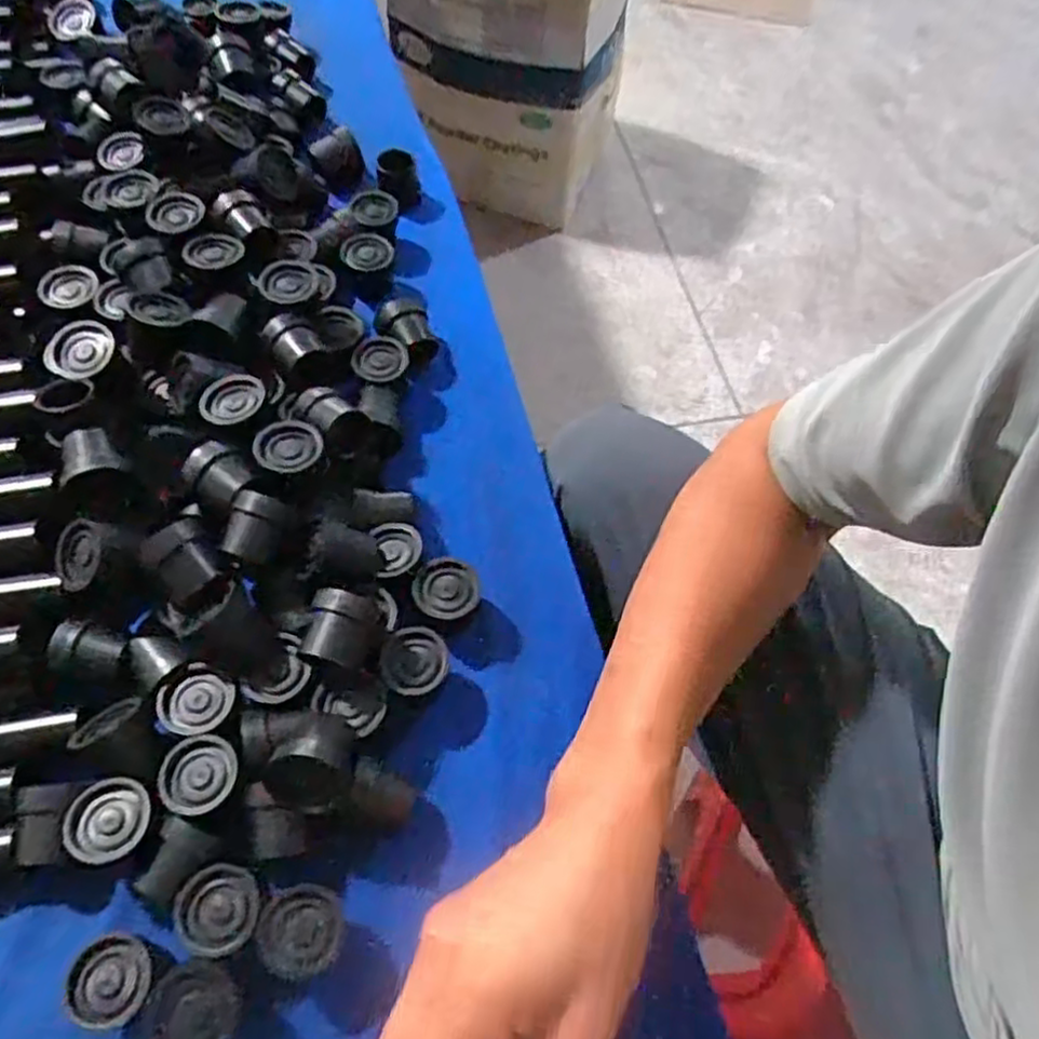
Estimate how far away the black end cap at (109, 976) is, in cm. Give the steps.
Edge pixels: (111, 934), (110, 1031)
Actual size ≈ 4.1 cm
Size in the image = √((111 − 110)² + (1031 − 934)²) = 97 px
Focal length ≈ 760 px
Depth = focal length × actual size ÷ size in the image = 760 × 4.1 ÷ 97 = 32.1 cm
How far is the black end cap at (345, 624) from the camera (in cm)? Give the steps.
Edge pixels: (352, 592), (331, 665)
Actual size ≈ 3.7 cm
Size in the image = √((352 − 331)² + (665 − 592)²) = 76 px
Depth = focal length × actual size ÷ size in the image = 760 × 3.7 ÷ 76 = 37.0 cm
